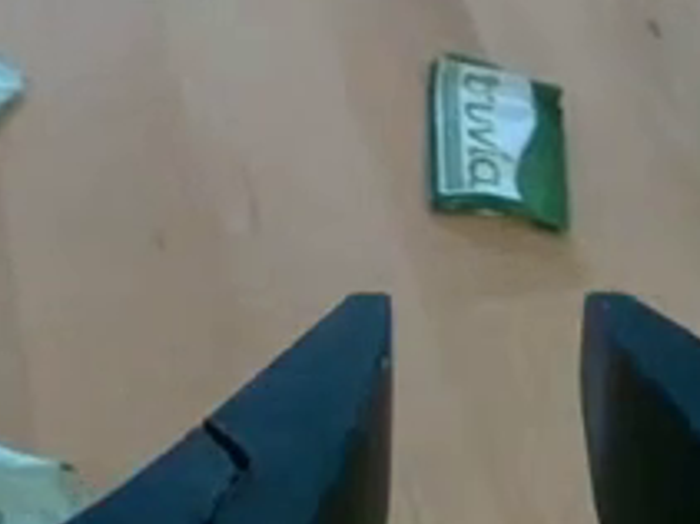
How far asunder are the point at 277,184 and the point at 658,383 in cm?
19.7

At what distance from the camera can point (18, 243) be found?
0.245 m

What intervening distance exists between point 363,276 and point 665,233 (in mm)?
91

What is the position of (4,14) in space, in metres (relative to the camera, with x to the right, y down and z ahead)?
(-0.091, -0.065, 0.277)

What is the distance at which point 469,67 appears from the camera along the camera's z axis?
30.7cm

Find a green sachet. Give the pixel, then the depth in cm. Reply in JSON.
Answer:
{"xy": [495, 147], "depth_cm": 29.4}

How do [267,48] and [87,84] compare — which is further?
[267,48]

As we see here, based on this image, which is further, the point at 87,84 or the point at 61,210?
the point at 87,84

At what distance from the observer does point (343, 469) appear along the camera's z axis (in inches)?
2.91

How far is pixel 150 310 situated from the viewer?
0.246 meters

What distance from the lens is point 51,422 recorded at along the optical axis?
0.744 feet

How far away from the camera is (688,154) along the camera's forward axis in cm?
31.7

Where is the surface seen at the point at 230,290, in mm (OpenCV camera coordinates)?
(-28, 6, 254)

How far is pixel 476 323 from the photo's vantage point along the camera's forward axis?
26.7cm

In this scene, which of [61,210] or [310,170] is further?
[310,170]

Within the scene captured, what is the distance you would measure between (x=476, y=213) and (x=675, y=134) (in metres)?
0.078

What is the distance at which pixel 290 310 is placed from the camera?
0.255 metres
